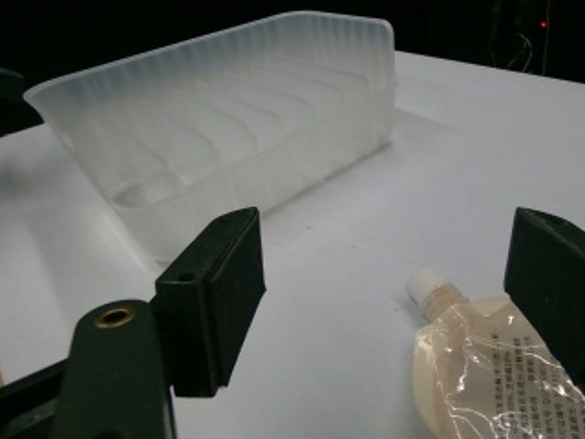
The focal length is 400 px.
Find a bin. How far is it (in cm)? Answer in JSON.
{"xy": [229, 156], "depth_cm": 23.2}
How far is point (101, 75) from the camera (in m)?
0.288
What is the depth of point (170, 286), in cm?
6.7
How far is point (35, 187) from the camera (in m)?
0.346
